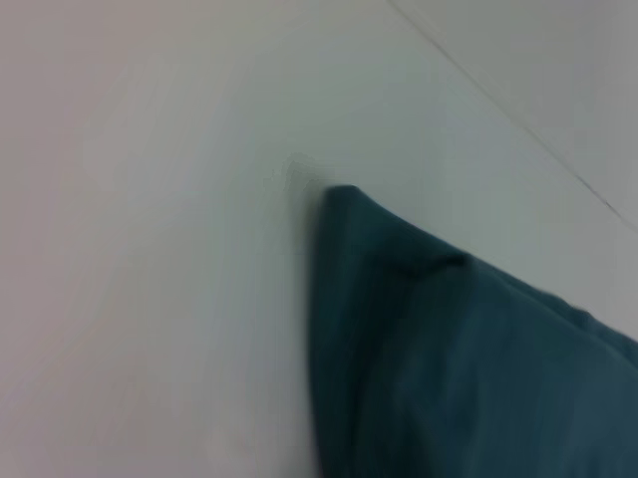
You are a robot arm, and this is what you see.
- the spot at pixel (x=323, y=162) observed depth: 24 centimetres
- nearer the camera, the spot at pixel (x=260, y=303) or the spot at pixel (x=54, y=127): the spot at pixel (x=54, y=127)
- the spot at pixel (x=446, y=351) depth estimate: 21 centimetres
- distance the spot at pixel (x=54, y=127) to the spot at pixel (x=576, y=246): 30 centimetres
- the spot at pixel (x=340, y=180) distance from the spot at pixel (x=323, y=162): 1 centimetre
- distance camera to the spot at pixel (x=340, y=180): 24 centimetres
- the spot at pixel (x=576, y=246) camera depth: 37 centimetres
